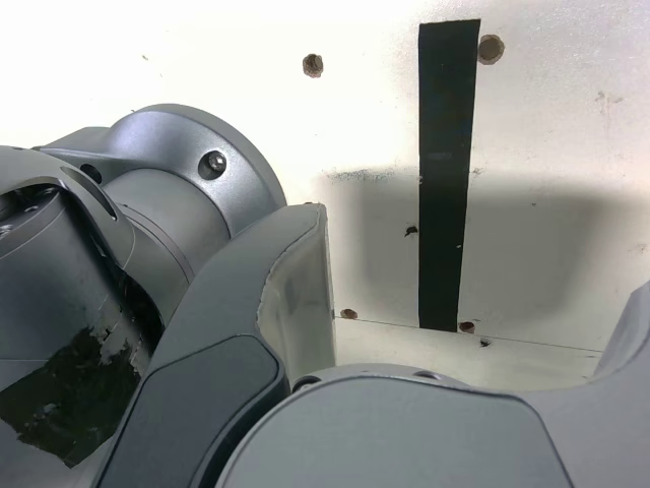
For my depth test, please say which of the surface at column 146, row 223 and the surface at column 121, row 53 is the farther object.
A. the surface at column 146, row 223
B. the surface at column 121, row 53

B

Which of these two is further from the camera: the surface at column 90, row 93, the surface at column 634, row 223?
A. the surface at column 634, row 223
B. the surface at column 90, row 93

B

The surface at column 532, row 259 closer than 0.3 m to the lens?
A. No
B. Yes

B

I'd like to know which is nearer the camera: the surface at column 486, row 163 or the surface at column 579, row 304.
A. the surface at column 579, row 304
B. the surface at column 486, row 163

B

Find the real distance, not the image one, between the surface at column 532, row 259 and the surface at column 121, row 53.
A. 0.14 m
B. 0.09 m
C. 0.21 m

C

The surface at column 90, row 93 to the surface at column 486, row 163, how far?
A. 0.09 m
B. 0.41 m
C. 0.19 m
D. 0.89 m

C

